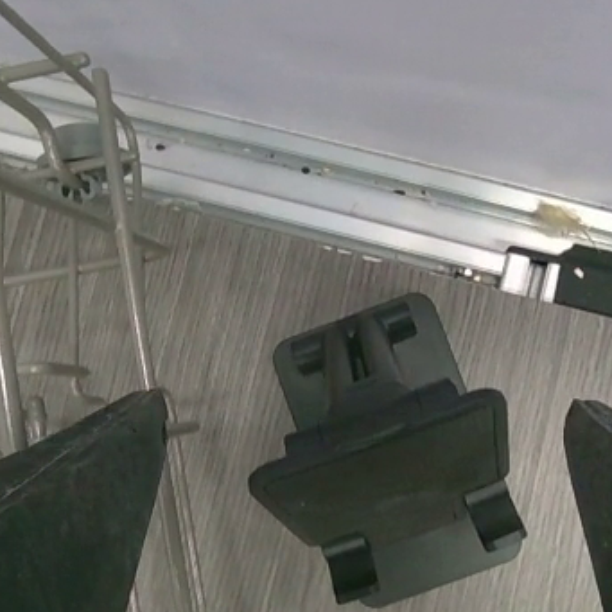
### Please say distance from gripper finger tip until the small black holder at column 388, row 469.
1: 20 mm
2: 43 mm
2

